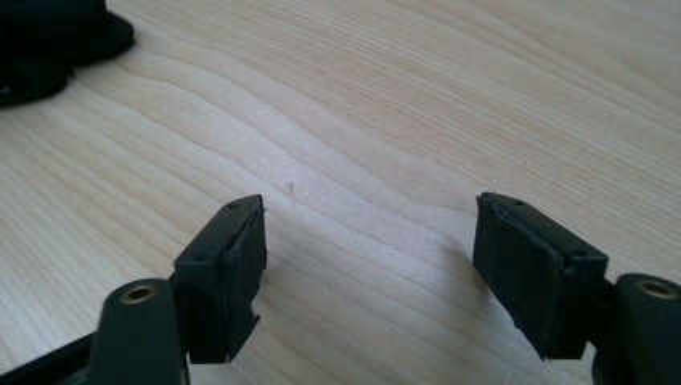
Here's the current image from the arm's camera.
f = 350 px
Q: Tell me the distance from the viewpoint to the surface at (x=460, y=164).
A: 0.127 m
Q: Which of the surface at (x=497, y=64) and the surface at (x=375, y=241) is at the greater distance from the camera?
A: The surface at (x=497, y=64)
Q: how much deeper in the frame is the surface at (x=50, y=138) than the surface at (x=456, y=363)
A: 0.038 m
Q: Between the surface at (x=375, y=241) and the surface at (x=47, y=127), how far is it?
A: 0.135 m
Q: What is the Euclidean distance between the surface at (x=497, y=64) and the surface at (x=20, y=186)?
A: 0.193 m
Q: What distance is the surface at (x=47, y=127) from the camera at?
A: 0.137 m
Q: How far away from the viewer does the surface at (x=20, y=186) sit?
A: 0.123 m
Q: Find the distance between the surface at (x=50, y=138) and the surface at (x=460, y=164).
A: 0.156 m
